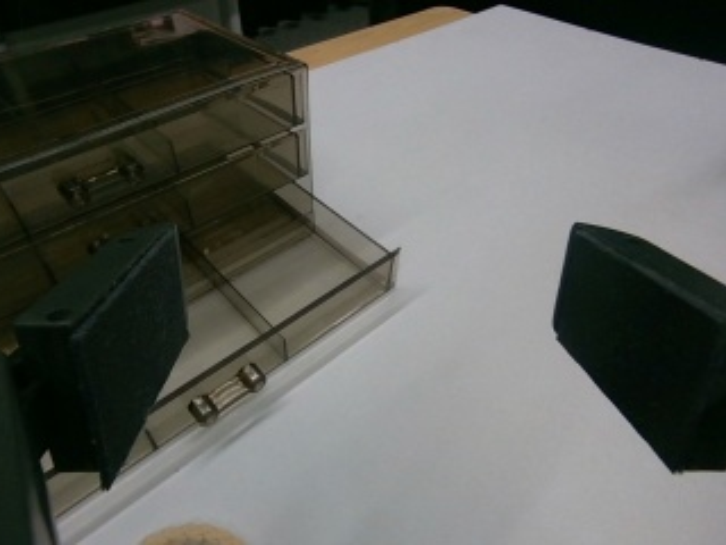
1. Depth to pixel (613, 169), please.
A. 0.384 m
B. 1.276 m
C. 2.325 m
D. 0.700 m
A.
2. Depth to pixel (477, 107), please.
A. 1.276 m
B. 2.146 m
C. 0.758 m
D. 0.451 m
D.
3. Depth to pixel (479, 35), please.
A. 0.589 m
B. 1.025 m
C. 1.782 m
A.
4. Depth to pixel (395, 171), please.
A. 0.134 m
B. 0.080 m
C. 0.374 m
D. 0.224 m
C.
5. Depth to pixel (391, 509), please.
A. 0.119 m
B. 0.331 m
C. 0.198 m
C.
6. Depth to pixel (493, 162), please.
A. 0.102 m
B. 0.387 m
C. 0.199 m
B.
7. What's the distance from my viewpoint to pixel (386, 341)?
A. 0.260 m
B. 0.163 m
A.
